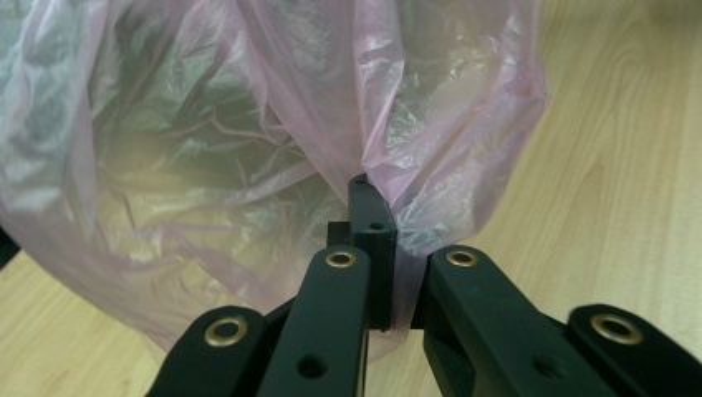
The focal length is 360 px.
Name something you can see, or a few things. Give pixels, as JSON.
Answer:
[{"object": "bag", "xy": [232, 141]}]

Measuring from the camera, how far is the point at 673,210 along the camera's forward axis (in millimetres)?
201

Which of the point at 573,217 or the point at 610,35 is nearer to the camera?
the point at 573,217

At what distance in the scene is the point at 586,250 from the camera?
20.3 centimetres

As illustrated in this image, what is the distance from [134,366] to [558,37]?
1.403 feet

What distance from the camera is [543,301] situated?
19.5cm

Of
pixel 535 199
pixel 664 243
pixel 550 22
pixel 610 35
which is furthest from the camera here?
pixel 550 22

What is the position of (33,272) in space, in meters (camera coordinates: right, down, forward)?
(-0.309, 0.071, 0.347)

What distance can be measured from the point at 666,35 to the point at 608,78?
0.203ft

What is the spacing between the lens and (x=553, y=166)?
0.240 metres

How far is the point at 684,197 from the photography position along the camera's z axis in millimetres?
203

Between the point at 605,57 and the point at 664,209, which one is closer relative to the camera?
the point at 664,209

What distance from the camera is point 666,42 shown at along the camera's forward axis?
10.78 inches

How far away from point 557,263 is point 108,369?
1.004 ft

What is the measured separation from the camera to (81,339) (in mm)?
277

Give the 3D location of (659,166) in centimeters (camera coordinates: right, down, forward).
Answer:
(18.9, -2.0, 21.9)

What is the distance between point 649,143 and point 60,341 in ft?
1.482

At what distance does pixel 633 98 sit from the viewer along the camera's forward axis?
9.96 inches
